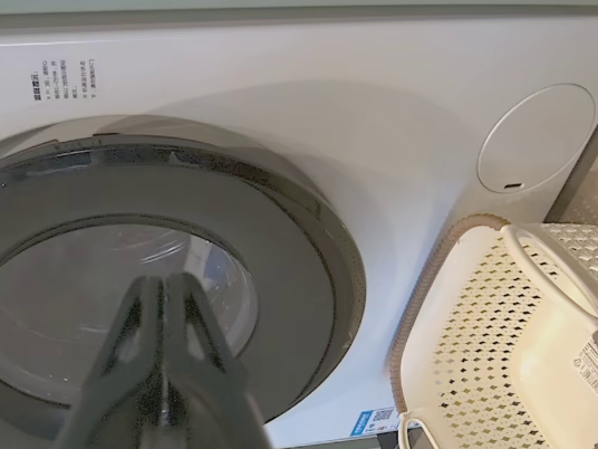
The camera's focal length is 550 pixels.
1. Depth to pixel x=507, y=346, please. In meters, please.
Maybe 0.684 m.
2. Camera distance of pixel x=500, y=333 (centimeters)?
Roughly 67.3 cm from the viewpoint.
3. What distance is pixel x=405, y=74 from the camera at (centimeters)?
It's about 43.8 cm away.
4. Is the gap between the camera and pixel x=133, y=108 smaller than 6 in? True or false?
false
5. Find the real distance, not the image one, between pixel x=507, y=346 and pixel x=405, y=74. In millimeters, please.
I'd say 384 mm.
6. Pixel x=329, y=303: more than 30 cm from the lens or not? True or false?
true
